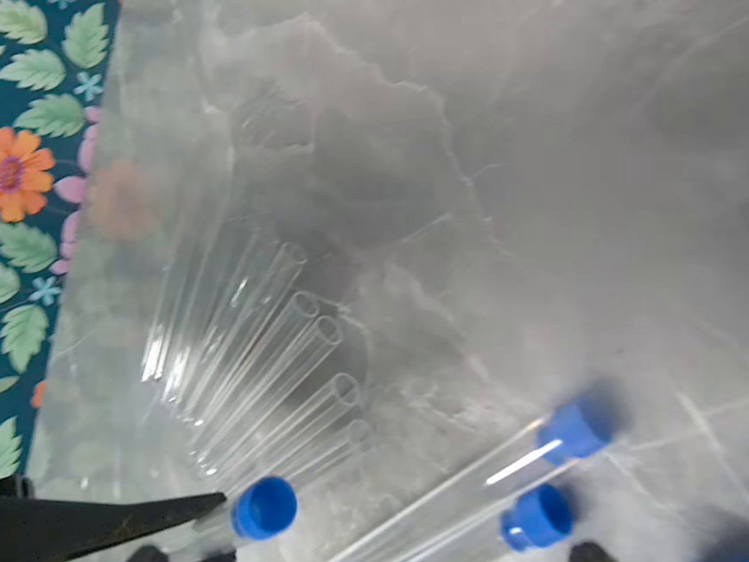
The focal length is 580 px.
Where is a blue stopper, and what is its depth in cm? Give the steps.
Location: (539, 515)
Endpoints: (503, 538), (568, 505)
Size in pixels = √((568 − 503)² + (538 − 505)²) = 73 px
Real size ≈ 2.2 cm
Distance = focal length × real size ÷ size in pixels = 580 × 2.2 ÷ 73 = 17.5 cm
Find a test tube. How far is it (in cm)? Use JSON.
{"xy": [568, 437], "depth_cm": 17.2}
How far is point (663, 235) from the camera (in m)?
0.17
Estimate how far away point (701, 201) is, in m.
0.17
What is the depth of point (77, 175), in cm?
73.7
